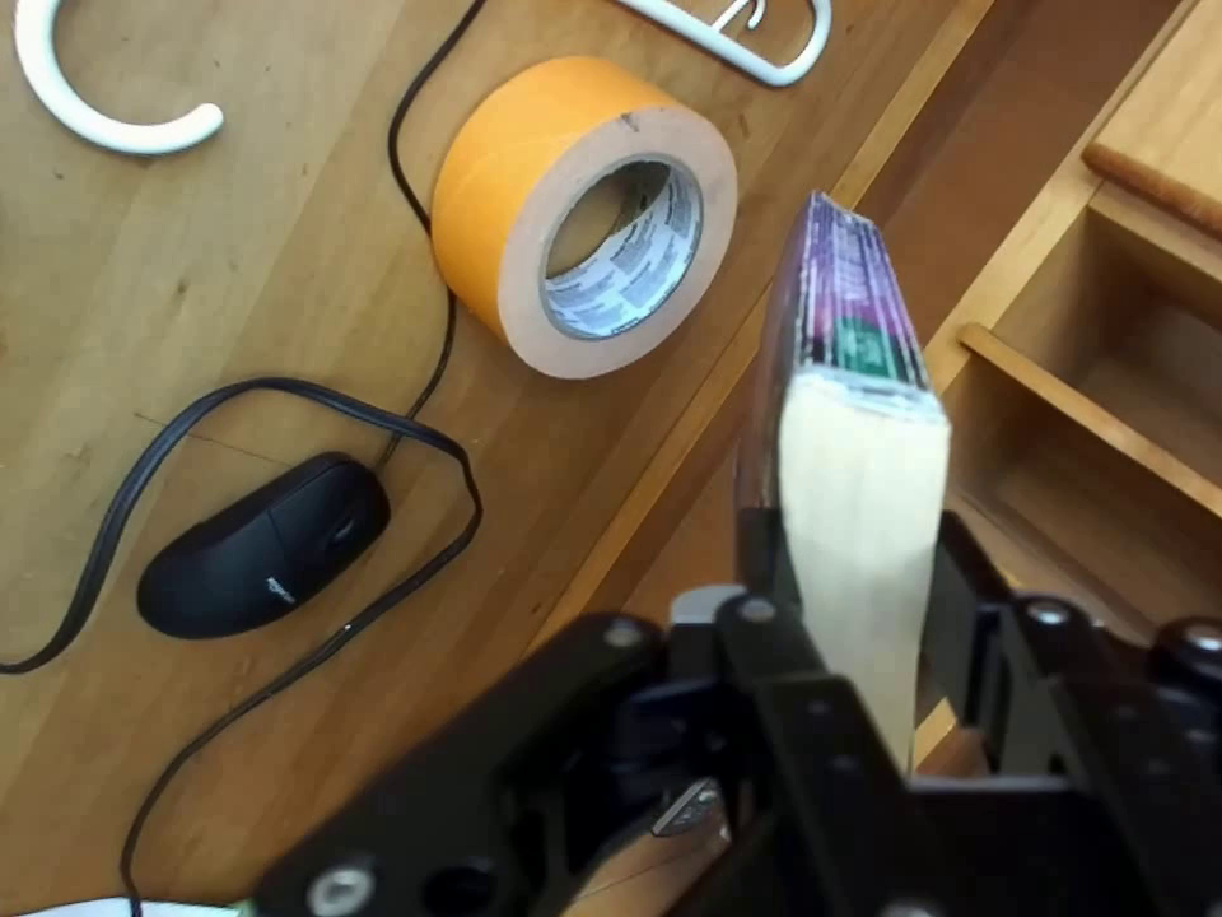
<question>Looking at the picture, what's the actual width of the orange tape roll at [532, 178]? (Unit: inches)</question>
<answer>Close to 4.9 in.</answer>
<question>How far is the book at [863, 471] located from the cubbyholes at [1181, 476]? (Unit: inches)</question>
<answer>8.7 in</answer>
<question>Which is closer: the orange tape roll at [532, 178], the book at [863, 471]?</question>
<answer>The book sits closer.</answer>
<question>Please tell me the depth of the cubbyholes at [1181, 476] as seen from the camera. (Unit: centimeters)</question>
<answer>33.1 cm from the camera.</answer>
